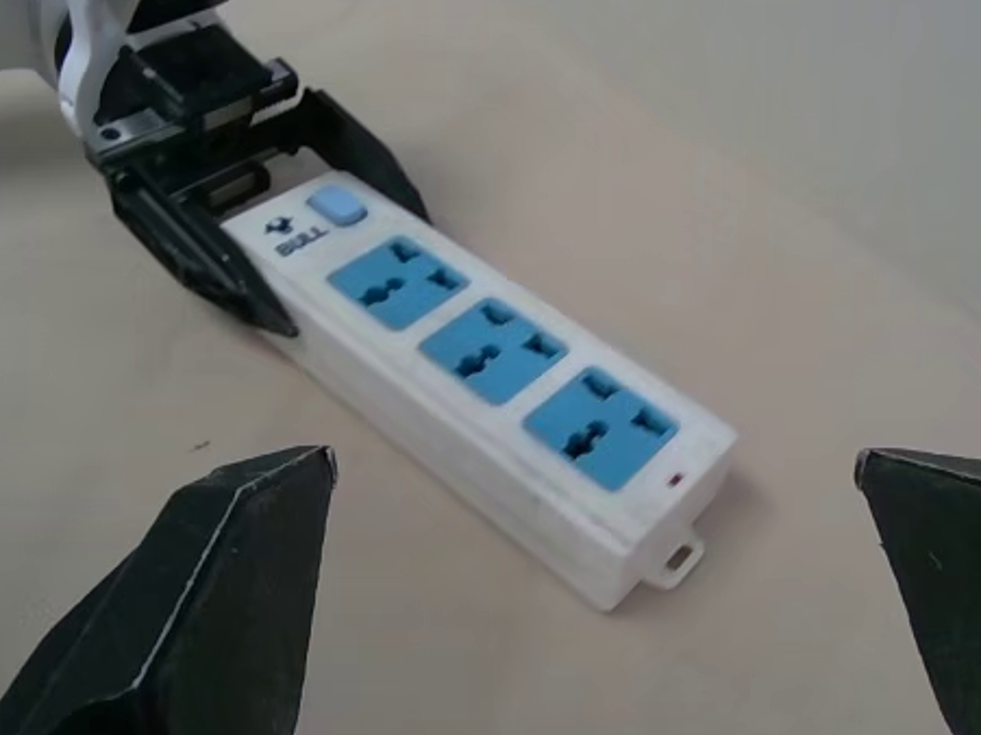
In reality, the power strip is 2.5 inches wide.
The span of the power strip along its longest direction is 7.4 inches.
